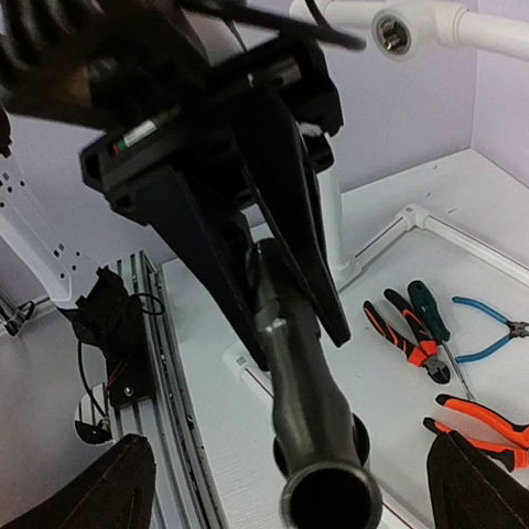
Question: teleop check: sideways distance from claw to the green-handled screwdriver? Use centimeters. Return JSON. Positive means right.
Answer: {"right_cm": 17.9}

Question: fingertips to the green-handled screwdriver, forward component along the approach axis only? Use centimeters. Return JSON.
Answer: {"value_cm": 35.6}

